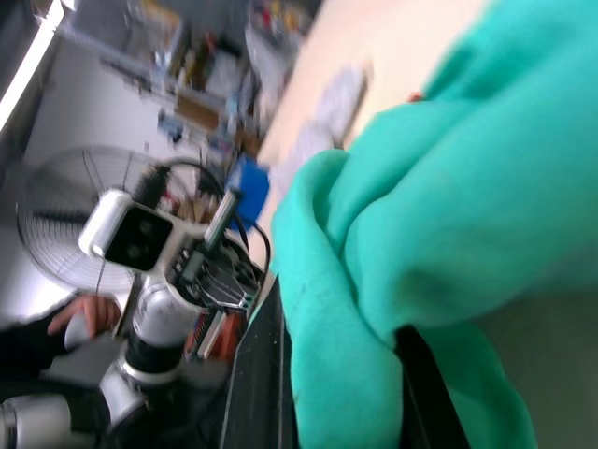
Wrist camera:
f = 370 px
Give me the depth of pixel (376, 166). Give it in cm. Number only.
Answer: 7.4
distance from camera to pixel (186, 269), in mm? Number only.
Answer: 248
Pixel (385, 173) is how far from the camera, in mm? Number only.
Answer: 72
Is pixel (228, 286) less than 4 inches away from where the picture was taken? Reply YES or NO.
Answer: NO
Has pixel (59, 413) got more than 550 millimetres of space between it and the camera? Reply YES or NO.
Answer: NO
